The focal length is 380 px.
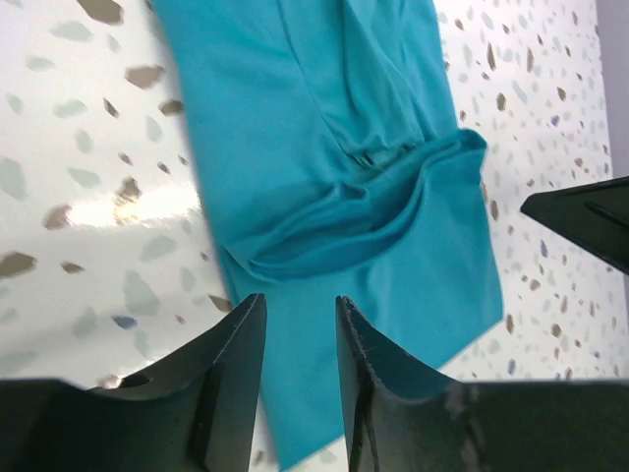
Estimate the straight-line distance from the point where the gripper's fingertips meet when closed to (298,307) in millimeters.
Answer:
107

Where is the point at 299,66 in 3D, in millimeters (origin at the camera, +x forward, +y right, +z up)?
(257, -15, 117)

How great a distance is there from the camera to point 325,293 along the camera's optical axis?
0.859 ft

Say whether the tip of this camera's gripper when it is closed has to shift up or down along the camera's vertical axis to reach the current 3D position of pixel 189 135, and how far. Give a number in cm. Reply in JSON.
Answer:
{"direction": "up", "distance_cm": 8.4}

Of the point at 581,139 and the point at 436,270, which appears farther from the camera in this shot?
the point at 581,139

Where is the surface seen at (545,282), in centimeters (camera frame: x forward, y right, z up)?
(43.4, 25.7, -5.0)

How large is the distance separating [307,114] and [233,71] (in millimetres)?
56

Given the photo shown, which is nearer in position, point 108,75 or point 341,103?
point 108,75

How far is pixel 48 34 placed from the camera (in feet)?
0.606

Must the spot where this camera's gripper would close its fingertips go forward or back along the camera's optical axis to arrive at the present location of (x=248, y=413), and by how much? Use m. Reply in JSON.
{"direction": "back", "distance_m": 0.047}

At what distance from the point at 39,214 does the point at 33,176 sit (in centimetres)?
1.8

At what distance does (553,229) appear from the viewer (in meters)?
0.243

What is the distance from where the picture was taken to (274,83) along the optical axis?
248 millimetres

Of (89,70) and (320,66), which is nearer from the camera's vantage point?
(89,70)

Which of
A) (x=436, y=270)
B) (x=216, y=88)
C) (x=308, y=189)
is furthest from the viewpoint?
(x=436, y=270)

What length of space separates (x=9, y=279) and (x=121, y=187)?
0.066 m

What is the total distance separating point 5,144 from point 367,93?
0.211 meters

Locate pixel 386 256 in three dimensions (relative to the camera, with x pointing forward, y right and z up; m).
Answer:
(0.282, 0.048, -0.012)

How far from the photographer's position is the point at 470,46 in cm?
36.3

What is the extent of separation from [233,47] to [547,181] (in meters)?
0.380

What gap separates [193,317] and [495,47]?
1.262 feet

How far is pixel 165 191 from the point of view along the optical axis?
8.40 inches

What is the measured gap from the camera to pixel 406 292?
30.0 cm

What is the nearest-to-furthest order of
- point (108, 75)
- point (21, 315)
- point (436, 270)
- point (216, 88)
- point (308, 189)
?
point (21, 315)
point (108, 75)
point (216, 88)
point (308, 189)
point (436, 270)

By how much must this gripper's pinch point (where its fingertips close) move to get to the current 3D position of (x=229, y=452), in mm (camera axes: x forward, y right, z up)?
(-69, -11, -20)

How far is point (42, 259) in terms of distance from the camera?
18.3cm

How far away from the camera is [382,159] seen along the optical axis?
0.282 metres
